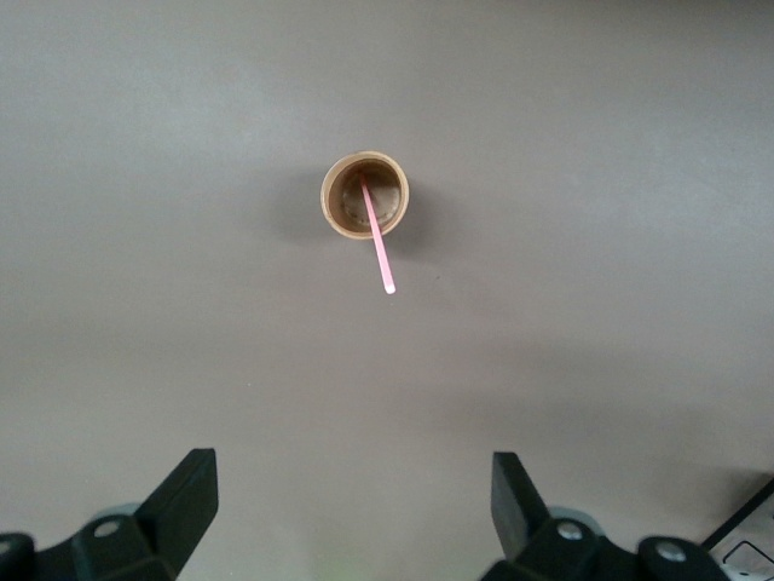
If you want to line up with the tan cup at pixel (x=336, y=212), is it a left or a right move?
left
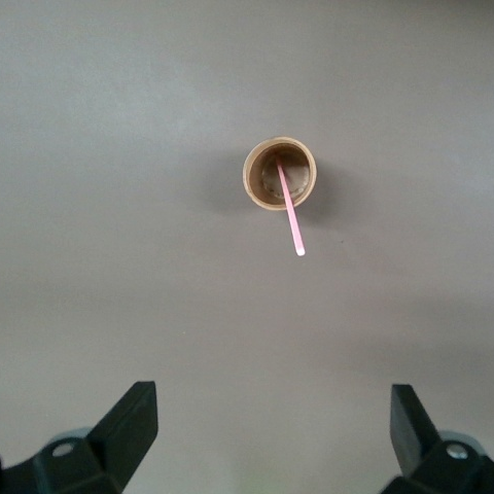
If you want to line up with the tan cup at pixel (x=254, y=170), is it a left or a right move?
left
